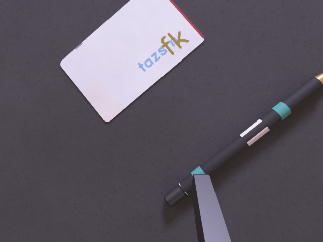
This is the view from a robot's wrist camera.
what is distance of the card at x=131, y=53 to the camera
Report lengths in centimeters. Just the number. 16.3
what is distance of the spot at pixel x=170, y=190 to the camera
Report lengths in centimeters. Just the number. 15.2
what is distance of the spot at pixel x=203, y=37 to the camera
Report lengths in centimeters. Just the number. 15.9
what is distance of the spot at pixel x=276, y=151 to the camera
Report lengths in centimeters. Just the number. 15.3
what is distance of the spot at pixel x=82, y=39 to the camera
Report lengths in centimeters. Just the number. 16.8
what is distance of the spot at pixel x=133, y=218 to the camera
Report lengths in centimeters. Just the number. 16.0
